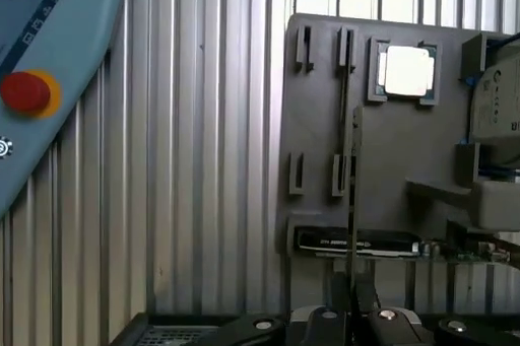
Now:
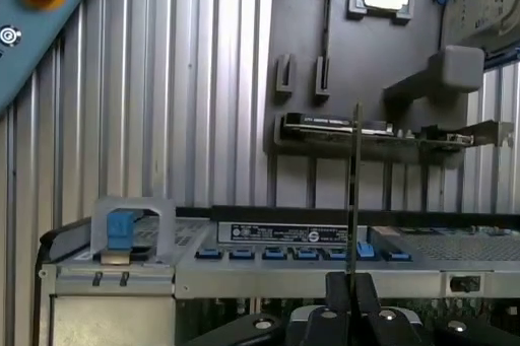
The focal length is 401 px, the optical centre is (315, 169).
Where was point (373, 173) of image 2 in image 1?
[394, 270]
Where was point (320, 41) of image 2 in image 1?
[336, 133]
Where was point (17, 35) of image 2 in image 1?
[9, 145]
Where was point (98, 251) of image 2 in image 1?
out of view
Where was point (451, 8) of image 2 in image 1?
[481, 95]
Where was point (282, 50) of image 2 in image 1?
[294, 144]
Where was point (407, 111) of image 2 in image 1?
[432, 207]
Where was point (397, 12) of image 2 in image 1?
[421, 98]
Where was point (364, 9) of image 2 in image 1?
[384, 96]
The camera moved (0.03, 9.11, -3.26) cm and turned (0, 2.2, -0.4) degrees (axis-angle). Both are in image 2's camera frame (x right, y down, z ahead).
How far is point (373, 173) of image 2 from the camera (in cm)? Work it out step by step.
Match in image 1: (394, 270)
Lens distortion: small
Without the rotation = (394, 270) rotated by (0, -2.2, 0.4) degrees = (377, 270)
Disparity in y = 270 - 173 = 97 px
Pixels from centre = 270 - 169 = 101 px
Depth = (focal length * move down - pixels from centre * move ahead) / disparity = (401 * 9.11 - 101 * (-3.26)) / 97 = (3653.11 - (-329.26)) / 97 = 3982.37 / 97 = 41.1 cm
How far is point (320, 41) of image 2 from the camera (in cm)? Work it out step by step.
Match in image 1: (336, 133)
Lens distortion: small
Without the rotation = (336, 133) rotated by (0, -2.2, 0.4) degrees = (321, 133)
Disparity in y = 133 - 41 = 92 px
Pixels from centre = 133 - 169 = -36 px
Depth = (focal length * move down - pixels from centre * move ahead) / disparity = (401 * 9.11 - (-36) * (-3.26)) / 92 = (3653.11 - 117.36) / 92 = 3535.75 / 92 = 38.4 cm
